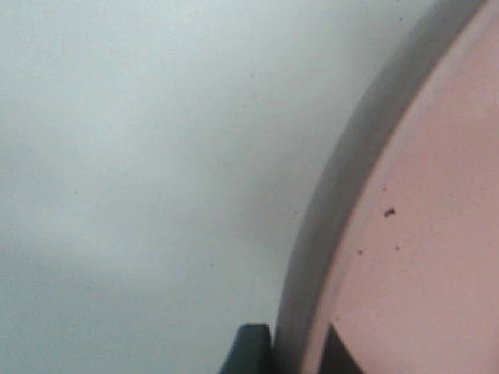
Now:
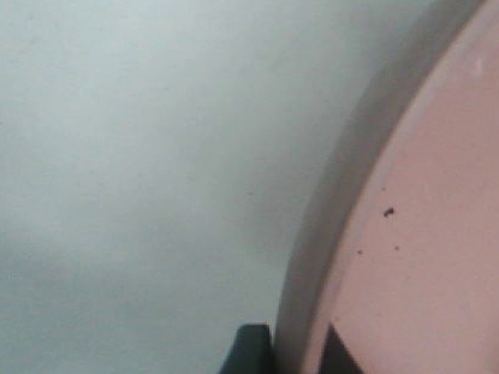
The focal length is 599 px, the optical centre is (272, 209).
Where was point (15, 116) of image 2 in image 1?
[234, 164]
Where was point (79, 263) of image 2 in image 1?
[271, 287]
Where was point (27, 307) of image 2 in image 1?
[229, 325]
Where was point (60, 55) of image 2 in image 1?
[272, 112]
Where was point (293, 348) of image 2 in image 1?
on the gripper
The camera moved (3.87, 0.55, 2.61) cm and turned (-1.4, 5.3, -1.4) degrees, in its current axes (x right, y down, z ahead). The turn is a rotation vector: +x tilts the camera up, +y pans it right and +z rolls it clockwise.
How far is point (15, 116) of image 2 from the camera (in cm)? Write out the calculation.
Same point in image 1: (234, 164)
Lens distortion: small
With the camera's turn undone = (234, 164) rotated by (1.4, -5.3, 1.4) degrees = (179, 147)
Shift in x = 179 - 15 = 164 px
Pixels from centre = 179 - 272 = -93 px
Depth = (focal length × move right - pixels from centre × move ahead) / shift = (599 × 3.87 - (-93) × 2.61) / 164 = (2318.13 - (-242.73)) / 164 = 2560.86 / 164 = 15.6 cm
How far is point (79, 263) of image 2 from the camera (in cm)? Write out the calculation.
Same point in image 1: (271, 287)
Lens distortion: small
With the camera's turn undone = (271, 287) rotated by (1.4, -5.3, 1.4) degrees = (214, 272)
Shift in x = 214 - 79 = 135 px
Pixels from centre = 214 - 272 = -58 px
Depth = (focal length × move right - pixels from centre × move ahead) / shift = (599 × 3.87 - (-58) × 2.61) / 135 = (2318.13 - (-151.38)) / 135 = 2469.51 / 135 = 18.3 cm
